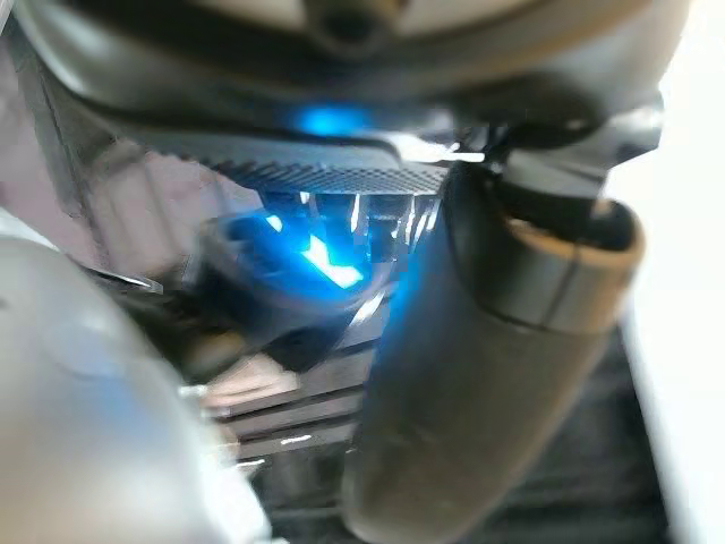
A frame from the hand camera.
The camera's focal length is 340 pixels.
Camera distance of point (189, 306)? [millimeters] 88
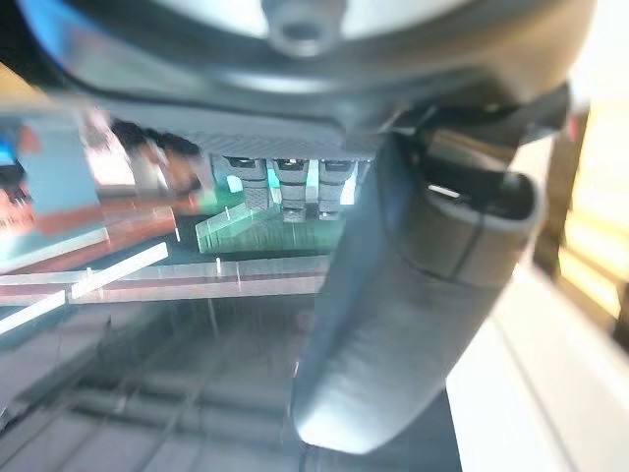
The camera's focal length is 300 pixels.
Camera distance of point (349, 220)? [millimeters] 66
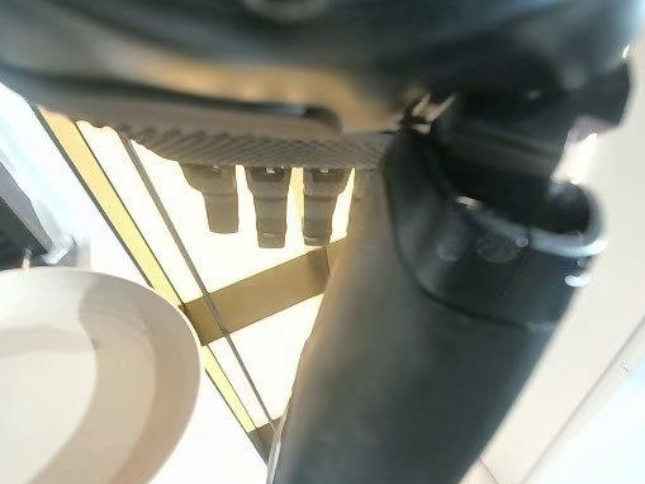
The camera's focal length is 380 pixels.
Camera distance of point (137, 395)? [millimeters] 234
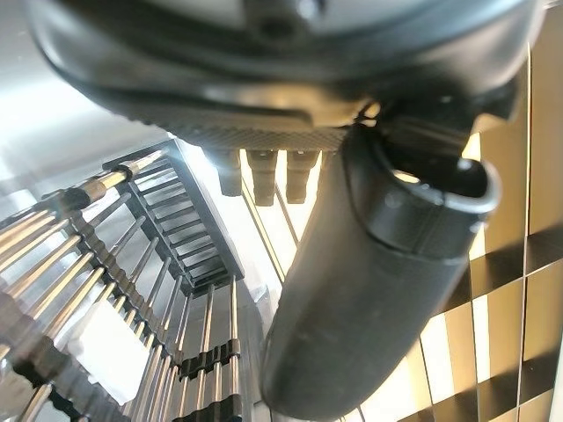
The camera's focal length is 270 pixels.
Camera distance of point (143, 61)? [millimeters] 49
